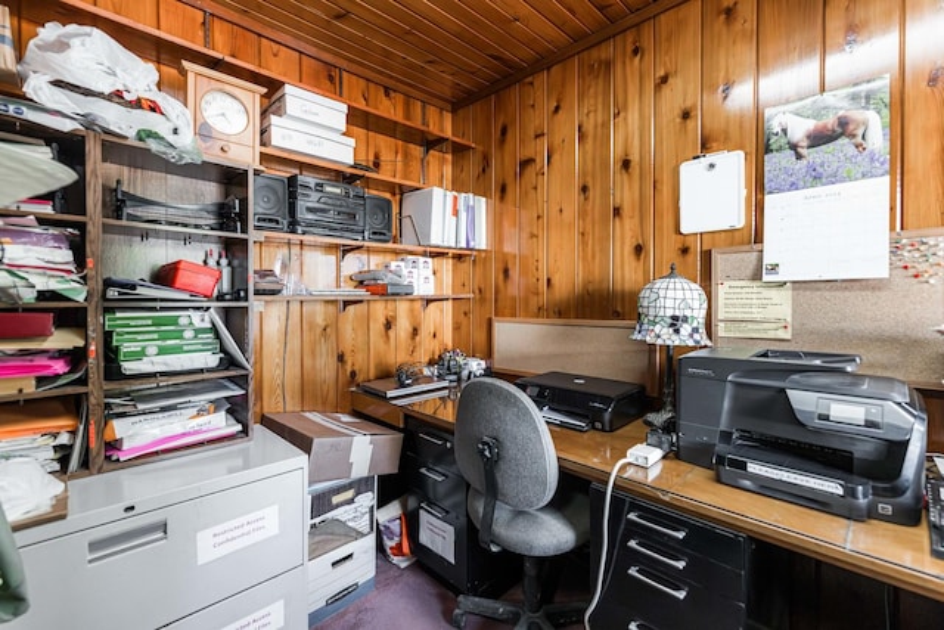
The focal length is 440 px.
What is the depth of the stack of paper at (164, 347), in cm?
143.8
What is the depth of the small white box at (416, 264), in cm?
245.0
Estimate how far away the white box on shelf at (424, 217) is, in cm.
233.2
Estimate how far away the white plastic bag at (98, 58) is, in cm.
126.3
